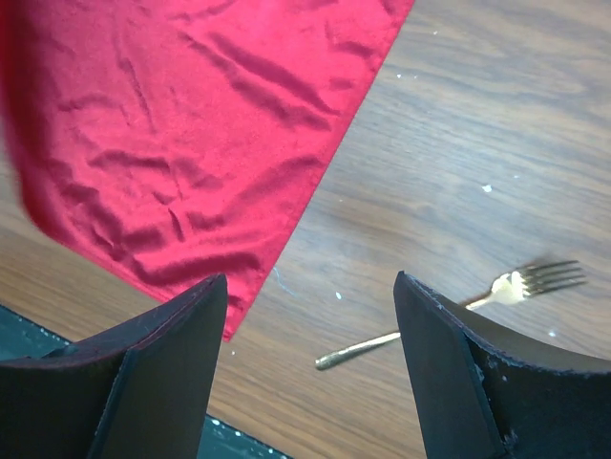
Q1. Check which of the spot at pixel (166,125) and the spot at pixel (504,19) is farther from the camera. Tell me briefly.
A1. That's the spot at pixel (166,125).

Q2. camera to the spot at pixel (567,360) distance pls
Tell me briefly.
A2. The depth is 6.2 cm.

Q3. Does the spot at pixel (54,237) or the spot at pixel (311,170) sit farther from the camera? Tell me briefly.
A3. The spot at pixel (54,237) is the more distant one.

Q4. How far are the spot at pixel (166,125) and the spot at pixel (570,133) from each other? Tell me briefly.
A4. The distance is about 31.0 cm.

